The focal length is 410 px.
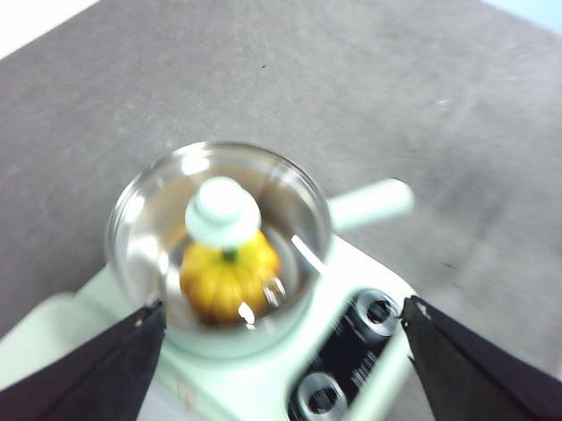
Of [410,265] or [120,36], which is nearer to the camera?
[410,265]

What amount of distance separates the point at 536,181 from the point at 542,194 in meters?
0.020

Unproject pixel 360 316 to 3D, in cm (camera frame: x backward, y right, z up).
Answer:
(-33.8, 6.6, -8.9)

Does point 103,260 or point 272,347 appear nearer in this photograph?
point 272,347

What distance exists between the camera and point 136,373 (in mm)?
103

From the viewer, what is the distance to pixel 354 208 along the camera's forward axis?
0.339 metres

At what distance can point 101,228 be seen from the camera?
444 millimetres

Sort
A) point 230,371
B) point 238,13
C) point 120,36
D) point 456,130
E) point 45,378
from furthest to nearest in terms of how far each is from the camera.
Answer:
1. point 238,13
2. point 120,36
3. point 456,130
4. point 230,371
5. point 45,378

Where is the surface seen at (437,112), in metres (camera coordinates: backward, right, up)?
(-0.563, 0.217, 0.136)

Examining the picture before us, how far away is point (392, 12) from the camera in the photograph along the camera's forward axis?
67.3 centimetres

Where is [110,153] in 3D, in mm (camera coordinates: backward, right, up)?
(-495, -205, 69)

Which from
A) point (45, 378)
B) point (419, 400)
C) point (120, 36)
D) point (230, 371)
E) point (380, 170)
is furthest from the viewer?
point (120, 36)

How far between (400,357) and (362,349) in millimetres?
33

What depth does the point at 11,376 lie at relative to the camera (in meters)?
0.285

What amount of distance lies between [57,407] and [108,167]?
1.475 ft

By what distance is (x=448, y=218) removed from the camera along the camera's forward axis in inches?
18.76

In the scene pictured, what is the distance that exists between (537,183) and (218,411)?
461 millimetres

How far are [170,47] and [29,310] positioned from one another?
40.0cm

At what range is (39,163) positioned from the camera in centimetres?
48.2

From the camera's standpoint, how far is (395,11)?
675 millimetres

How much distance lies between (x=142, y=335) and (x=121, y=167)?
0.418 m

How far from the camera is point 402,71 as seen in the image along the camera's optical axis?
60.2 cm

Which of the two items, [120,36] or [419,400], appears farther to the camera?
[120,36]
